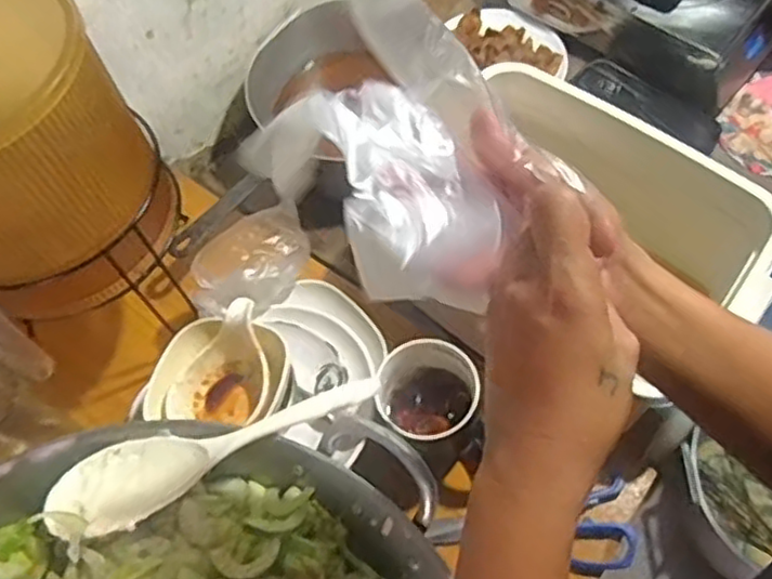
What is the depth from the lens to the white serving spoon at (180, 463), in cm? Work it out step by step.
Edges: (67, 539), (362, 380)
Physical size parallel to the image plane: about 23.0 cm
Size in the image = sqrt((362 - 67)^2 + (539 - 380)^2) = 335 px
Focal length: about 710 px
Distance from the camera = focal length * physical size / size in the image = 710 * 23.0 / 335 = 48.7 cm
